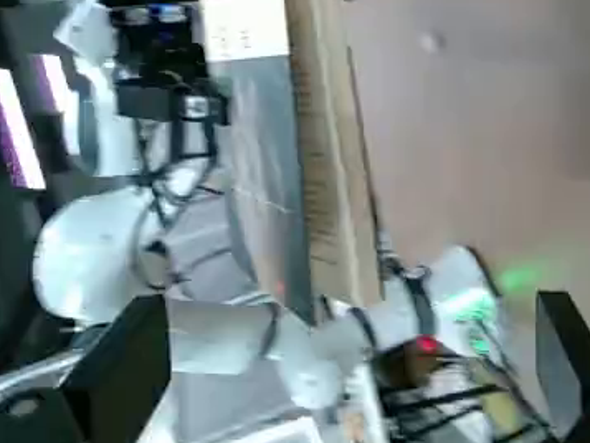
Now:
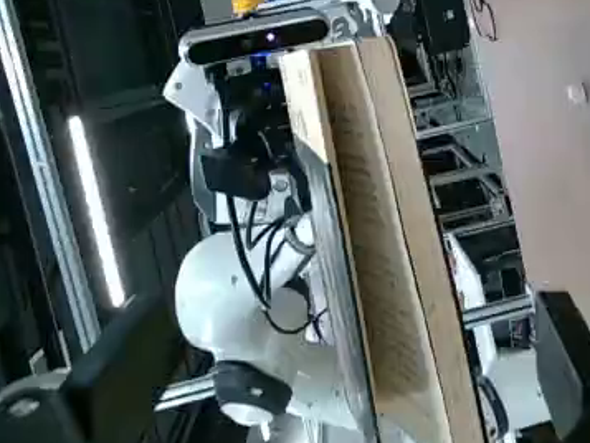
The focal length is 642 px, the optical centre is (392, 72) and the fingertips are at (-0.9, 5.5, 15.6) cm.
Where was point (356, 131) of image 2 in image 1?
[300, 40]
